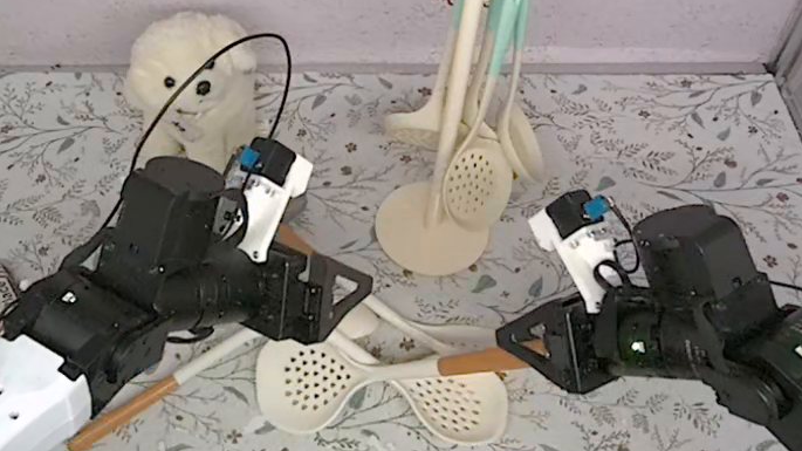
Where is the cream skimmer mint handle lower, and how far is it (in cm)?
(525, 143), 101.5 cm
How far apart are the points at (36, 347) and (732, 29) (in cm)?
107.6
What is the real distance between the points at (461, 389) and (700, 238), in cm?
43.5
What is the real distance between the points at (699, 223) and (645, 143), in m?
0.615
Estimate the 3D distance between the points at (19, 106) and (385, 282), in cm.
57.2
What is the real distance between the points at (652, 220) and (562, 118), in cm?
60.6
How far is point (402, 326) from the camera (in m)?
0.953
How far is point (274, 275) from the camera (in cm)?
65.4
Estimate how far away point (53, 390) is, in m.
0.501
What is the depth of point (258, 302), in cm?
66.1
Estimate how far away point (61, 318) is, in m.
0.539
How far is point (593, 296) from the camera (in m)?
0.659
